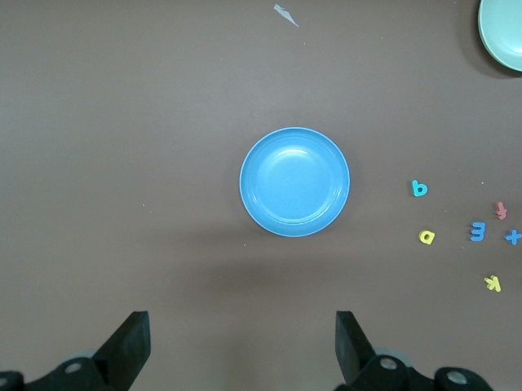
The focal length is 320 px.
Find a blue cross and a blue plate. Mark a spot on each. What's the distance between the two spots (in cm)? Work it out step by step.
Blue cross: pixel (510, 236), depth ≈ 60.1 cm
Blue plate: pixel (294, 178), depth ≈ 58.1 cm
Offset in the image plane ≈ 43.0 cm
Depth offset = 60.1 - 58.1 = 2.0 cm
Distance = √(offset in the image plane² + depth offset²) = √(43.0² + 2.0²) = 43.0 cm
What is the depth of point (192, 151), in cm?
57.9
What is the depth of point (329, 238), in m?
0.61
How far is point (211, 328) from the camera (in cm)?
63.1
